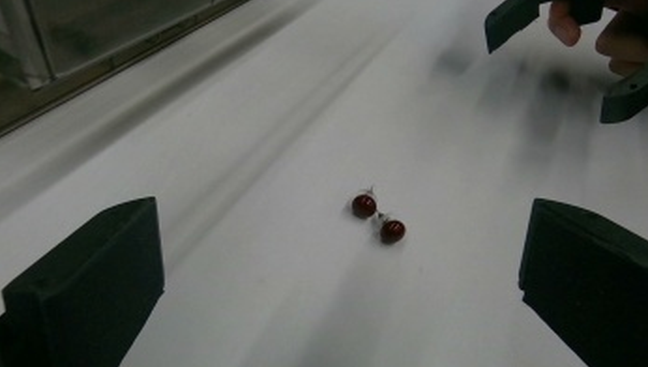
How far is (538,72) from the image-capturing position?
31.9 cm

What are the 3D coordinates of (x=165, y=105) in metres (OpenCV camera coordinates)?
(-0.086, -0.042, 0.217)

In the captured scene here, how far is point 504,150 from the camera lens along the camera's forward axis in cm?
24.7

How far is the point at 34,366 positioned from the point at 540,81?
1.120 feet

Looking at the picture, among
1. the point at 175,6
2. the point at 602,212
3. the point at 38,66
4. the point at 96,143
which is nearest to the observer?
the point at 38,66

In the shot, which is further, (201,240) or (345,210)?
(345,210)

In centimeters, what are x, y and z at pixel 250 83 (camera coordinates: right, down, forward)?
(-4.5, -6.1, 24.4)

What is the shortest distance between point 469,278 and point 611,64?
21.6 cm

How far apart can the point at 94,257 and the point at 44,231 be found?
0.382 ft

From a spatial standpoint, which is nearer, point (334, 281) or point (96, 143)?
point (334, 281)

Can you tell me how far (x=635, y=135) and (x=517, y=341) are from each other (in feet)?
0.672

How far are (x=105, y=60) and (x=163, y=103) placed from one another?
0.131ft

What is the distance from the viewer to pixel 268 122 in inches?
8.80

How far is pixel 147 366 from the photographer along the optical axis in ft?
0.431

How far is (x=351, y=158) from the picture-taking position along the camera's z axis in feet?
0.714

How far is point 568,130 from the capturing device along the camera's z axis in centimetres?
27.5

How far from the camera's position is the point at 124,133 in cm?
19.8

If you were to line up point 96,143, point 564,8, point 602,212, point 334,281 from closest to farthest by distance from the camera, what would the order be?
point 334,281 → point 96,143 → point 602,212 → point 564,8

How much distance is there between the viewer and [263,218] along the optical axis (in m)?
0.181

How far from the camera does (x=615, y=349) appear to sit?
0.072 m

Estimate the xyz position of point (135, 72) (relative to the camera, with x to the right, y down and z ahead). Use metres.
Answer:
(-0.110, -0.065, 0.231)

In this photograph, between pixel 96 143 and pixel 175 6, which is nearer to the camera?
pixel 175 6

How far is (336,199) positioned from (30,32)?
0.134 meters
